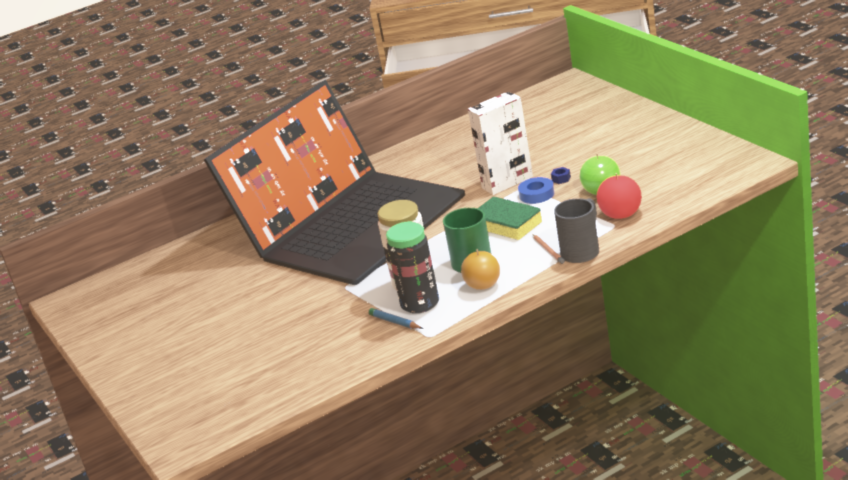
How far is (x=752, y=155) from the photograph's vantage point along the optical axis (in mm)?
2475

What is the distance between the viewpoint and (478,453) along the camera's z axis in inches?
123.13

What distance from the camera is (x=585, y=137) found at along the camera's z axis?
2.65 meters

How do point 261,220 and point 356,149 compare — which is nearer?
point 261,220

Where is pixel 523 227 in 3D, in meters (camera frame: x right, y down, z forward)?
(0.171, -0.022, 2.360)

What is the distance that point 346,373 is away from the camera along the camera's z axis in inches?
83.25

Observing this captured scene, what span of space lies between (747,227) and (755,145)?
0.20 meters

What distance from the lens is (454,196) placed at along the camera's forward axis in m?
2.52

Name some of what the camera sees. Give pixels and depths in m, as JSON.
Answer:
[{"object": "box", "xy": [500, 142], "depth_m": 2.485}, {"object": "jar", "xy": [412, 267], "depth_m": 2.170}]

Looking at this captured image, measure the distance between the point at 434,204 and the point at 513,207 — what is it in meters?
0.17

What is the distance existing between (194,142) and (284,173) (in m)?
2.46

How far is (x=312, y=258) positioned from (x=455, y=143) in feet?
1.54

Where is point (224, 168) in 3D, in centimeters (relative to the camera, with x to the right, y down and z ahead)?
(-35.3, -12.7, 242.5)

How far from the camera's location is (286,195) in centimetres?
250.6

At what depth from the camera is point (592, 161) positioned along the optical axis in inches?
95.46

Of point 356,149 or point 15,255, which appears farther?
point 356,149

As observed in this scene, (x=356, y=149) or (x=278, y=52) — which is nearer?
(x=356, y=149)

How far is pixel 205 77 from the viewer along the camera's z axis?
5415mm
